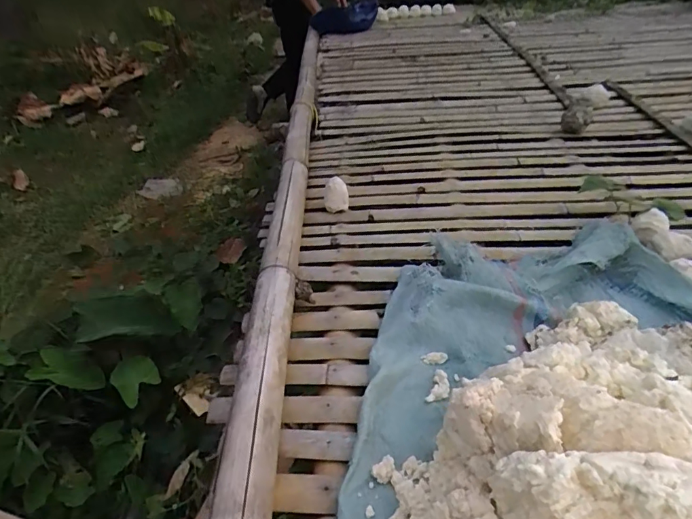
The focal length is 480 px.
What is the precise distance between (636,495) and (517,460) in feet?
0.324

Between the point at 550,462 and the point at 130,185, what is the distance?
8.057 feet

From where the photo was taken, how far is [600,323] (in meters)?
0.724

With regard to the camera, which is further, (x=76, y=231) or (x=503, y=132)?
(x=76, y=231)

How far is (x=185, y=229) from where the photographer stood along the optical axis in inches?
84.87

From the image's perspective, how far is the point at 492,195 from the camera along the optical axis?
3.947ft

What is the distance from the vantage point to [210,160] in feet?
9.015

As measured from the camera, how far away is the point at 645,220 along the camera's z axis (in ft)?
3.105

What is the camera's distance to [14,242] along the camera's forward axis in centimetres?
230.3

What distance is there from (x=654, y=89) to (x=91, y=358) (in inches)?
81.81

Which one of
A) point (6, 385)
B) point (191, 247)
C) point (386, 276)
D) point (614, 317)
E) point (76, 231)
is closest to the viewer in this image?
point (614, 317)

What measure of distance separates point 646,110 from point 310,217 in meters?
1.159

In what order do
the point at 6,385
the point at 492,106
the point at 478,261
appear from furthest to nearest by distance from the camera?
the point at 492,106
the point at 6,385
the point at 478,261

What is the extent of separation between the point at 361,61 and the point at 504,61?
603mm

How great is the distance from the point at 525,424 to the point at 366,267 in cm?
56.3

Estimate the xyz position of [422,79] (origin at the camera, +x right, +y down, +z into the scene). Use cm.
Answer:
(30.5, -72.2, 191.2)

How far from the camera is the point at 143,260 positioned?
1.910 metres

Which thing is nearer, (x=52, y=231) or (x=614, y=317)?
(x=614, y=317)

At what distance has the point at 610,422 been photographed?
0.457 meters

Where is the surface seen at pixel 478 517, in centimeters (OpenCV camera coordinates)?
(13.5, 26.3, 48.8)

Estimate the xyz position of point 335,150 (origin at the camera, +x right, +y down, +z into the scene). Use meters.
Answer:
(-0.034, -0.343, 1.502)

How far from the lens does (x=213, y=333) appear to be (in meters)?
1.564

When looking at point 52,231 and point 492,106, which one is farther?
point 52,231
